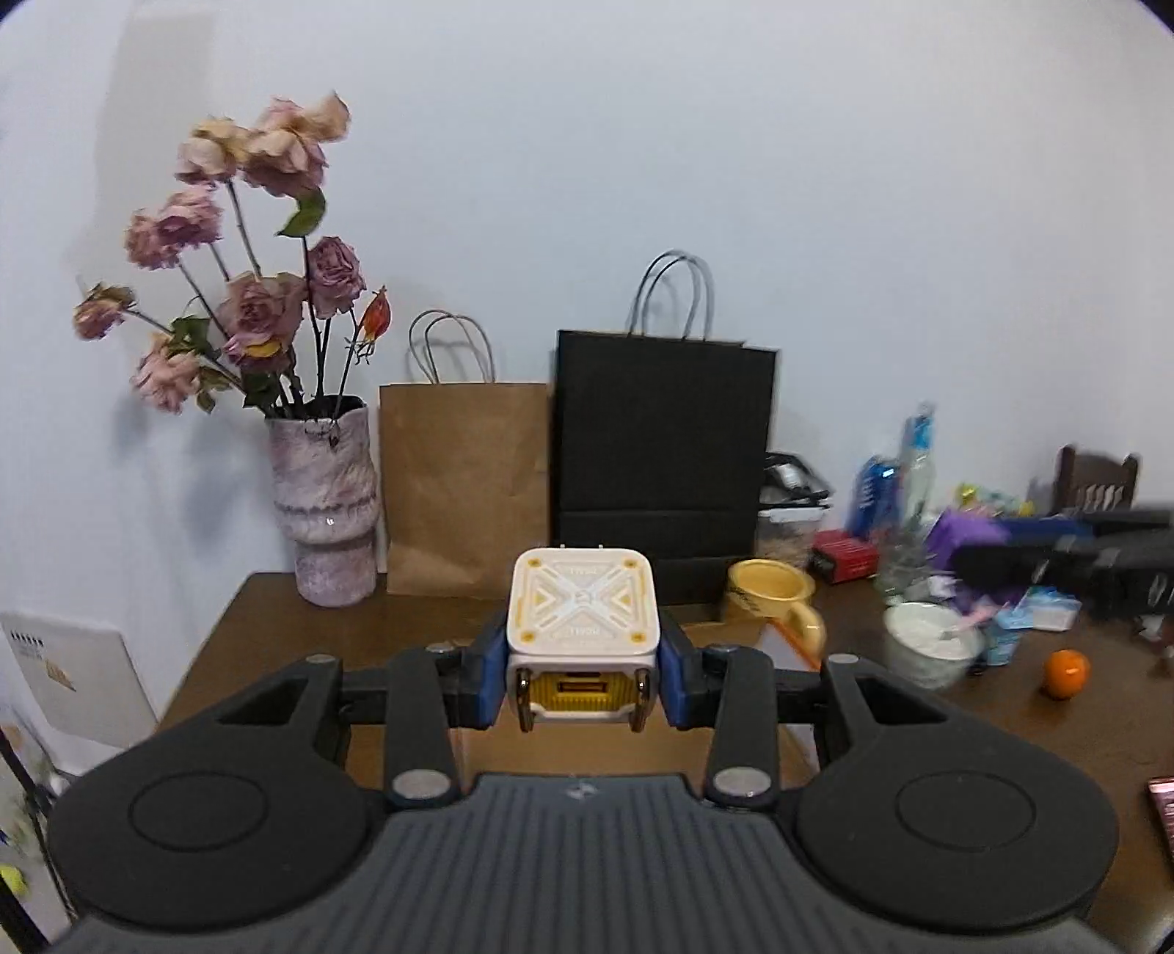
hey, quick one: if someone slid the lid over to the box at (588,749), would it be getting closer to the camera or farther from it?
Closer
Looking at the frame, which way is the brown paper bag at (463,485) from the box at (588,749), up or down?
Up
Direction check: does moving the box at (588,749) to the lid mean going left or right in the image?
Right
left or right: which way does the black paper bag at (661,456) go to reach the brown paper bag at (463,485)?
Left
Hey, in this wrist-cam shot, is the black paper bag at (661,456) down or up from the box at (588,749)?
Up
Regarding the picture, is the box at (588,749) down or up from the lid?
Down
